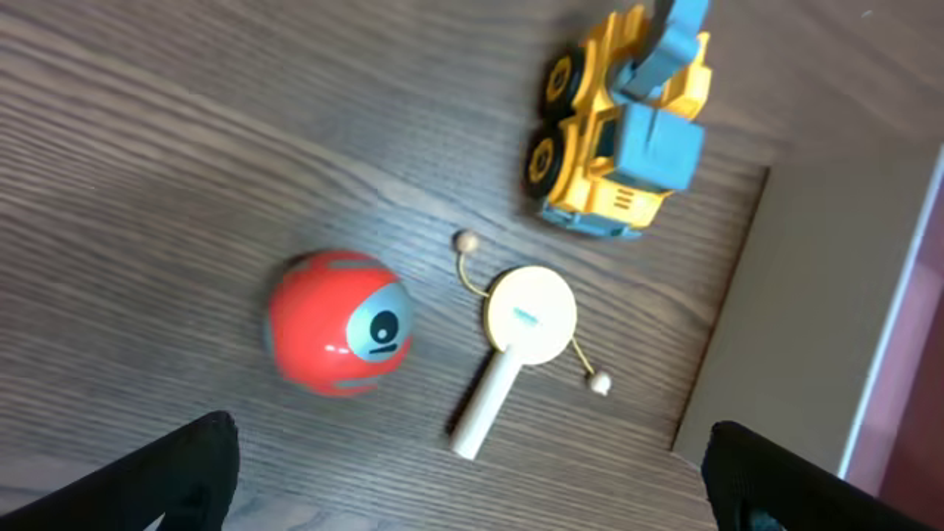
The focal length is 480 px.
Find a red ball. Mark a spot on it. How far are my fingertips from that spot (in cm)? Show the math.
Where the fingertips would meet: at (470, 436), depth ~ 9.5 cm
Red ball: at (339, 304), depth ~ 17.3 cm
Forward = object depth - fingertip depth = 17.3 - 9.5 = 7.8 cm
Right of the fingertips ~ -4.8 cm
Down from the fingertips ~ -2.0 cm
Straight-line distance = sqrt(forward**2 + right**2 + down**2) = sqrt(7.8**2 + (-4.8)**2 + (-2.0)**2) = 9.4 cm
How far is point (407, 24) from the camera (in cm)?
23.3
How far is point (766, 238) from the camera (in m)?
0.286
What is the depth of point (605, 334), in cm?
27.2
